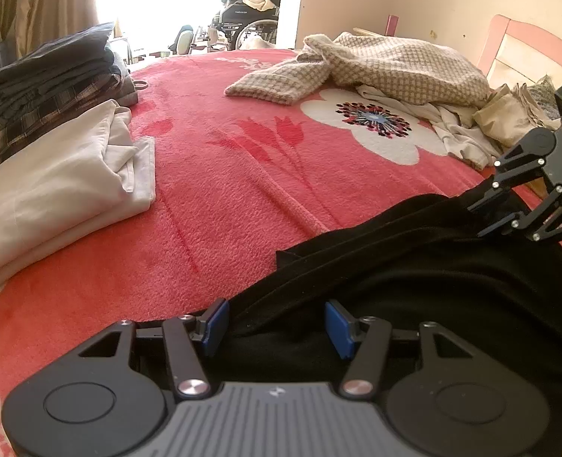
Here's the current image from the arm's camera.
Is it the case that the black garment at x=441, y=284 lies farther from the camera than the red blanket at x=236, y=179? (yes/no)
No.

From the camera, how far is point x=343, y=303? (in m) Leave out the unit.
0.15

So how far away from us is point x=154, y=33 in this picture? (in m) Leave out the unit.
1.67

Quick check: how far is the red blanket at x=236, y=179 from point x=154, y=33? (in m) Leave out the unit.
2.31

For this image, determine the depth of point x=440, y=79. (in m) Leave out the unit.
0.42

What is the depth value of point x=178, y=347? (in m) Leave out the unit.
0.08

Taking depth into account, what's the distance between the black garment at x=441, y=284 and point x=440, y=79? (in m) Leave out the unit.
0.45

